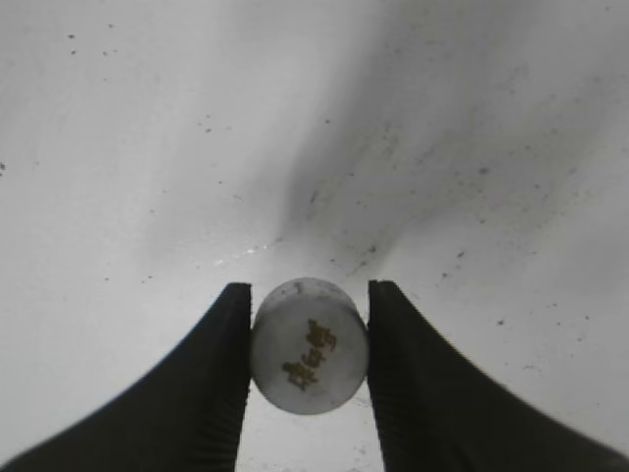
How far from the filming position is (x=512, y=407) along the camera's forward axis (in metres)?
0.069

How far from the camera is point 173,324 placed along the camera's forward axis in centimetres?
16.6

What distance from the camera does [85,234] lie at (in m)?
0.160

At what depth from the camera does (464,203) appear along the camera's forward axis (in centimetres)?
14.6

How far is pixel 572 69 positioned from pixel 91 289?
16.4cm

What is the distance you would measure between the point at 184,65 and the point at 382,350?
0.326 feet

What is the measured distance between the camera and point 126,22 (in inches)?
5.54

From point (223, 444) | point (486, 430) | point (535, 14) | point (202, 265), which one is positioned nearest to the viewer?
point (486, 430)

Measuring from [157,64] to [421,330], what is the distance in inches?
4.23

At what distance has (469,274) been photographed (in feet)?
0.500

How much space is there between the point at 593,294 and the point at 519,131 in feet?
0.187

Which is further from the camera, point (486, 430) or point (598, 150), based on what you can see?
point (598, 150)

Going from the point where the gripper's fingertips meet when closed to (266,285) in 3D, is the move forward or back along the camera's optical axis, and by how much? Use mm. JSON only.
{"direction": "forward", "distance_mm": 38}

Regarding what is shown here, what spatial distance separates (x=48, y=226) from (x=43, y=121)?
0.034 metres

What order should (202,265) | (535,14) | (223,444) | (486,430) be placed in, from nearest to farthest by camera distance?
(486,430)
(223,444)
(535,14)
(202,265)

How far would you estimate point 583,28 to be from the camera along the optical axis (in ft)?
0.429

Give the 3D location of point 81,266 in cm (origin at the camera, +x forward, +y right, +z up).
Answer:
(16.3, -7.9, -1.6)

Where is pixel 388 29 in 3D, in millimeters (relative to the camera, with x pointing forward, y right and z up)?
(135, 20, 53)

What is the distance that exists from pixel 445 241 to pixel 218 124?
0.258 ft

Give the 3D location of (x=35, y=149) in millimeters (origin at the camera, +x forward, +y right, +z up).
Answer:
(153, -89, 21)

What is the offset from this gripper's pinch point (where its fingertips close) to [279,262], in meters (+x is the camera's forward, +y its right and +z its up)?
(0.036, -0.011, 0.011)

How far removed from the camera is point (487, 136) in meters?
0.141

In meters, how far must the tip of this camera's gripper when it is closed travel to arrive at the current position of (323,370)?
0.015

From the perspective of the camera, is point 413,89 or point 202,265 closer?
point 413,89

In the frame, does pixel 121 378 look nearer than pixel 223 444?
No

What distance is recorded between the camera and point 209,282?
0.161 meters

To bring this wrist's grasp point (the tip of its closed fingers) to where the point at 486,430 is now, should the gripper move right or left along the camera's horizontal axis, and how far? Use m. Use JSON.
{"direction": "right", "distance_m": 0.023}
